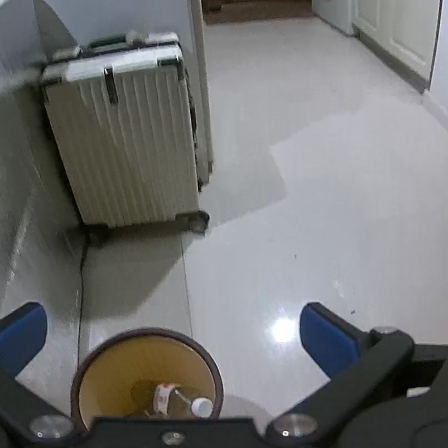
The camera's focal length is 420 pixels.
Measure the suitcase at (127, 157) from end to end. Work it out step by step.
Real size: about 52.6 cm
Endpoints: (106, 39), (139, 224)
Size in the image = sqrt((139 - 106)^2 + (224 - 39)^2) = 188 px
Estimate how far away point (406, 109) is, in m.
1.650
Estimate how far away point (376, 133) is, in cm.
152.9
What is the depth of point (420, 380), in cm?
7.7
